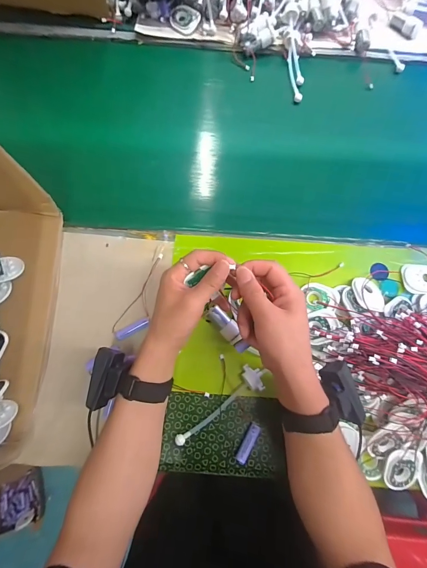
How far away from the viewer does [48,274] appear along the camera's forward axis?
45.5cm

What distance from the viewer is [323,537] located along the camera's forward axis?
0.350 m

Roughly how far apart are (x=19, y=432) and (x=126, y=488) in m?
0.172

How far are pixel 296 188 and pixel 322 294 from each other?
0.750 meters

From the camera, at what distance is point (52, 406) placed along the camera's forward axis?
0.426 metres

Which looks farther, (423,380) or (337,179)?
(337,179)

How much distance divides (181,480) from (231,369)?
0.282m

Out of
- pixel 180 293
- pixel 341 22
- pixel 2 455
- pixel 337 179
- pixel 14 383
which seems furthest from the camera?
pixel 337 179

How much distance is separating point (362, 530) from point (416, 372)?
18.6cm

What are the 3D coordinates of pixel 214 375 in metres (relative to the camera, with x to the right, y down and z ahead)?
(0.001, 0.132, 0.429)

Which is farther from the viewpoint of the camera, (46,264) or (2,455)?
(46,264)

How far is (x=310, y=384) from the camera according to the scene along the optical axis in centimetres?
31.8

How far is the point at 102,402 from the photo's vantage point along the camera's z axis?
1.192 feet

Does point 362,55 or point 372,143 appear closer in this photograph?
point 362,55

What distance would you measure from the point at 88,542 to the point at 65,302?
0.298 metres

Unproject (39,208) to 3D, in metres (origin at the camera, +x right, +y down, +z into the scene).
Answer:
(-0.256, -0.112, 0.441)

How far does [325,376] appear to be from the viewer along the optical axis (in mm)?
351

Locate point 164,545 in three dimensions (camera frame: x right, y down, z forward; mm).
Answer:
(-84, 453, 517)

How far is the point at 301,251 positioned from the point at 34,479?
3.951 ft

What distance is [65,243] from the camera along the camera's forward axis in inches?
18.31

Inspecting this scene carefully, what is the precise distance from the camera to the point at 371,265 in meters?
0.471

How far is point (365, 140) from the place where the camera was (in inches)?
36.11

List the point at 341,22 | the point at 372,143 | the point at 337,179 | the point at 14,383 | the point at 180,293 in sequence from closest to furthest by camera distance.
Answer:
the point at 180,293 → the point at 14,383 → the point at 341,22 → the point at 372,143 → the point at 337,179
